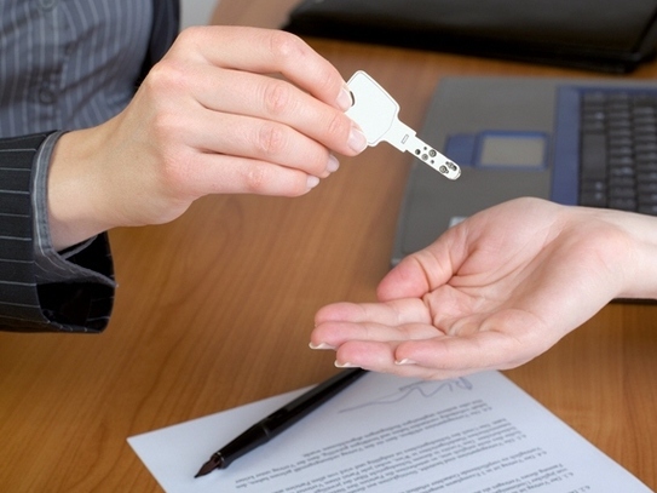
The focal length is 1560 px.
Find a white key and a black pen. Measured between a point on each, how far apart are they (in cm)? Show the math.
White key: at (390, 125), depth ≈ 74.7 cm
Black pen: at (280, 420), depth ≈ 75.7 cm
Offset across the image ≈ 15.2 cm
Depth offset = 75.7 - 74.7 = 1.0 cm
Total distance = sqrt(offset across the image^2 + depth offset^2) = sqrt(15.2^2 + 1.0^2) = 15.2 cm
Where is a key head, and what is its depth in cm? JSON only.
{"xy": [372, 107], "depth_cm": 74.6}
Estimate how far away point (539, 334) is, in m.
0.75
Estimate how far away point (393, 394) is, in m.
0.79
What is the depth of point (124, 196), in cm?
75.8
